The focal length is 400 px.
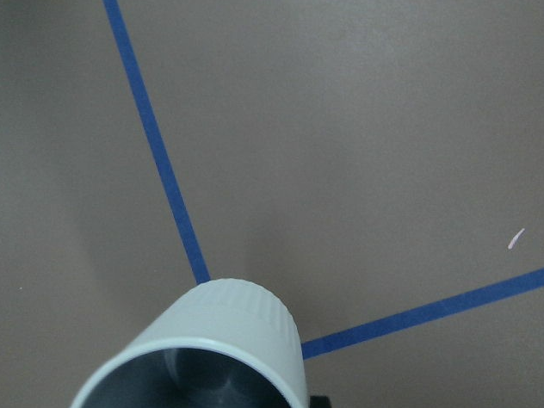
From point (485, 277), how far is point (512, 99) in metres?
0.112

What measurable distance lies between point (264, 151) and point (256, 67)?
5.9 centimetres

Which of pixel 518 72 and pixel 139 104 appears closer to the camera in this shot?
pixel 518 72

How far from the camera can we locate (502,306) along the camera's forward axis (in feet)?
0.797

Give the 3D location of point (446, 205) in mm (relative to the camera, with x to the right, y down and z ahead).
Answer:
(110, 1, 250)

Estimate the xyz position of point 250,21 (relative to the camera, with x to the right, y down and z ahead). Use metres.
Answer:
(-0.015, -0.128, 0.277)

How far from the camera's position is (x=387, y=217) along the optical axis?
0.840 ft

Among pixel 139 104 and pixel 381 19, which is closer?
pixel 381 19

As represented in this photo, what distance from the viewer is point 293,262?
26.5 centimetres

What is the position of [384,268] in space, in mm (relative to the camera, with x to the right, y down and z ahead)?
(72, 42, 255)

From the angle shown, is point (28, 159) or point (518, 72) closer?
point (518, 72)

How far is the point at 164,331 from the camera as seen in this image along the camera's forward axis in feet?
0.433

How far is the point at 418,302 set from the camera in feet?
0.824

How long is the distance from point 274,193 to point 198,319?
0.140 metres

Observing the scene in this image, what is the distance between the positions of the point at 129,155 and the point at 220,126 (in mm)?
71

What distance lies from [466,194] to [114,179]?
240 millimetres

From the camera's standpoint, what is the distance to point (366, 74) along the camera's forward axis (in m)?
0.262

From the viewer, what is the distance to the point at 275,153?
0.886 ft

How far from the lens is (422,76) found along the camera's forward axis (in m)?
0.256

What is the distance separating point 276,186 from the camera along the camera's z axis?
26.9 cm

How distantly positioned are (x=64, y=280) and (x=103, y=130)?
0.114 m
